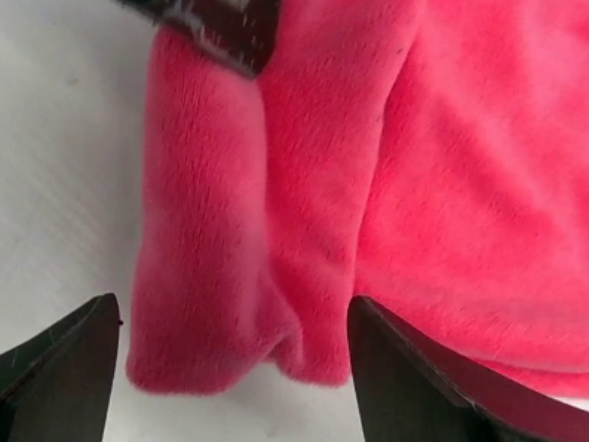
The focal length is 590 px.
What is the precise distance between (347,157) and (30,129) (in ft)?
0.36

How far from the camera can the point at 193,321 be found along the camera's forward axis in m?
0.16

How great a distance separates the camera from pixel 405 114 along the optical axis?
0.20 m

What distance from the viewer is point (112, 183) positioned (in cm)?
20.4

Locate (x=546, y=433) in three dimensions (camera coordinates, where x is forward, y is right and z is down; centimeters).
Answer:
(6.7, 2.8, 2.4)

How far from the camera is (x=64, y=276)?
205 millimetres

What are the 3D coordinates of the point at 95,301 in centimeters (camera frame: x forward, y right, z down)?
(13.3, -4.7, 1.9)

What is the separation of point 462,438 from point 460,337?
139 millimetres

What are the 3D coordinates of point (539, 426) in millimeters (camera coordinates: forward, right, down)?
(71, 29, 24)

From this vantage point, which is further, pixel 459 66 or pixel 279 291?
pixel 459 66

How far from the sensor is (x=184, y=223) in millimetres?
158

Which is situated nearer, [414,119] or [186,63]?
[186,63]

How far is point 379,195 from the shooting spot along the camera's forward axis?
0.21 meters

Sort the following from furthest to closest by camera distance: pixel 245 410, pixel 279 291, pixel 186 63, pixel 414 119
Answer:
pixel 245 410 > pixel 414 119 > pixel 279 291 > pixel 186 63

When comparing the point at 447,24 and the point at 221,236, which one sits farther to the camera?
the point at 447,24

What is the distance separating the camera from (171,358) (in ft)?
0.52

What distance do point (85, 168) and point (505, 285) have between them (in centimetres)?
15.7

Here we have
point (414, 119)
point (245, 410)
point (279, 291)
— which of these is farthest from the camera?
point (245, 410)

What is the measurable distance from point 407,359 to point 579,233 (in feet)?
0.48

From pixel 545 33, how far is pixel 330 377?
0.14 metres

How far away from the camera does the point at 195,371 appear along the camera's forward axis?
159mm

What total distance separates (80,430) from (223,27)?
0.10m

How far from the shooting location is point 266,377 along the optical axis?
0.737 feet
